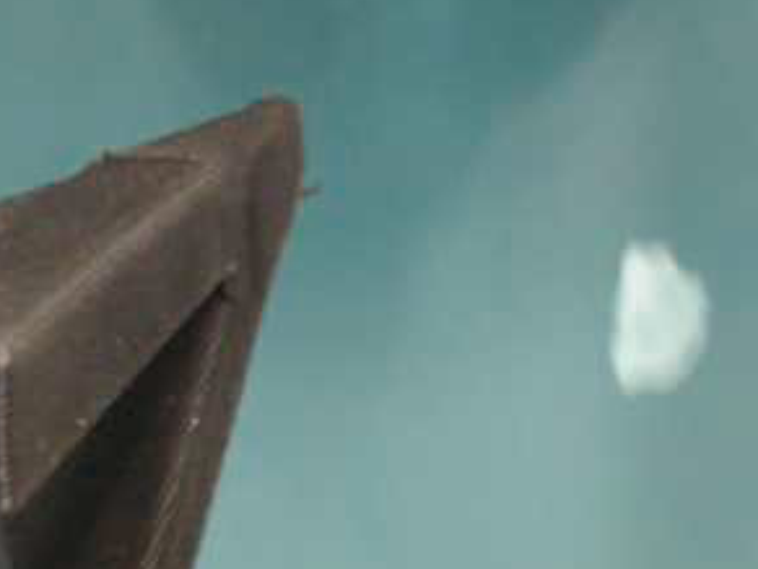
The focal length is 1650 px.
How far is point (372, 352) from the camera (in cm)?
22.6
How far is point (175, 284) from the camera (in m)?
0.116
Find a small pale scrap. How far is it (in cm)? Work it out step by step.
Pixel: (660, 323)
Edge pixels: (659, 245), (659, 393)
Size in pixels = 393 - 245 = 148 px
True size ≈ 2.0 cm
Depth = focal length * true size / size in pixels = 1650 * 2.0 / 148 = 22.3 cm
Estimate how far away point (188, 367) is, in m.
0.131
